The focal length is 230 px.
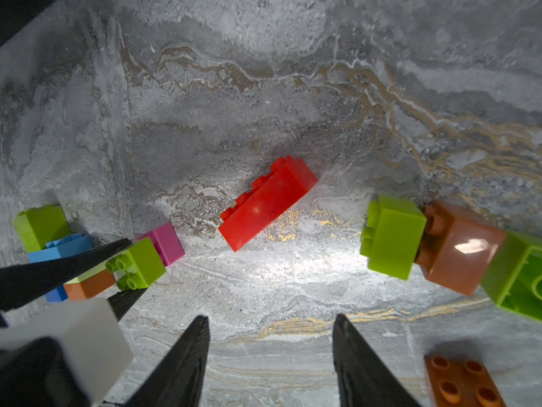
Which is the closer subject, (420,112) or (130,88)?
(420,112)

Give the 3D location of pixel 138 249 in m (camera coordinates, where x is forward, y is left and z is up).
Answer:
(0.184, 0.107, -0.034)

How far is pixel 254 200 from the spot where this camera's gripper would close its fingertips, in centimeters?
6.5

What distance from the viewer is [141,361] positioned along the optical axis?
10.84 inches

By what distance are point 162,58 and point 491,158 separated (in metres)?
0.219

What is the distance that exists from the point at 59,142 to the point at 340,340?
1.023 ft

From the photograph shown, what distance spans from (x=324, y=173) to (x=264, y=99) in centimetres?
6.0

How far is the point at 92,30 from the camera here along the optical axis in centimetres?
19.0

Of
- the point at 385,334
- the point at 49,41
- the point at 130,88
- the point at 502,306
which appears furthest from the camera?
the point at 49,41

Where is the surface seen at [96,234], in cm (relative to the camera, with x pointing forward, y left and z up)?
(25.2, 19.2, -3.2)

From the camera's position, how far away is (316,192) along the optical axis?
0.152m

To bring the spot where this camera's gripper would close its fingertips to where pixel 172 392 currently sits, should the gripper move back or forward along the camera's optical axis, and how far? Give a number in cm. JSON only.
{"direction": "back", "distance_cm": 3.2}

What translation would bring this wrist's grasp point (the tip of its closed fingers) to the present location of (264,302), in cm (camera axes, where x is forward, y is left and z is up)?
(9.3, 0.6, -2.7)

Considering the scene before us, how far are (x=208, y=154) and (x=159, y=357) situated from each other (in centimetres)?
23.0

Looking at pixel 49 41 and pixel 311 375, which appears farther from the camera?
pixel 49 41

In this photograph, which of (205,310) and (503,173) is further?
(205,310)

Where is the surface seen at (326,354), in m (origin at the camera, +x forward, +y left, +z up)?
(0.179, -0.043, -0.110)

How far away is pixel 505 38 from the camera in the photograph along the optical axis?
0.103 meters

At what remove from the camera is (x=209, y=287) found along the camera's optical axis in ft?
0.682

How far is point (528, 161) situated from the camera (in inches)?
4.33

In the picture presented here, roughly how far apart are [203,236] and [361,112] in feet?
0.493

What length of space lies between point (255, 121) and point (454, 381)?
0.629ft

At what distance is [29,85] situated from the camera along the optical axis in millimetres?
236

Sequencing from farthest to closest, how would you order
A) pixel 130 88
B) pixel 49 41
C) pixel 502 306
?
pixel 49 41, pixel 130 88, pixel 502 306

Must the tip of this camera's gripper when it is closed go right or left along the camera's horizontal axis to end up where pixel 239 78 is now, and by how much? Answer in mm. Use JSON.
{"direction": "left", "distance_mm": 22}

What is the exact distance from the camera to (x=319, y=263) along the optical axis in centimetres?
16.3

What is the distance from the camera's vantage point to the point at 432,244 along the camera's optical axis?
11.1cm
